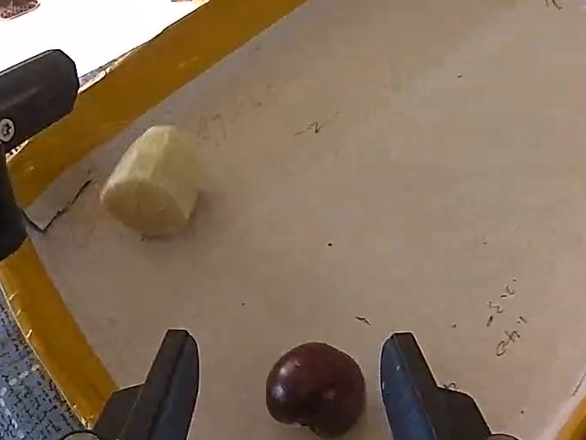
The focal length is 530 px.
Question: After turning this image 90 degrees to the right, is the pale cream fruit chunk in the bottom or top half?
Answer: Top.

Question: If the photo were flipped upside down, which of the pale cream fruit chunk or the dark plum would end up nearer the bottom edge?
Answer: The pale cream fruit chunk.

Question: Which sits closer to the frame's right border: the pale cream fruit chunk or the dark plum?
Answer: The dark plum.

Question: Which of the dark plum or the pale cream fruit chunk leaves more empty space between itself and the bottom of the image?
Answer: The pale cream fruit chunk.

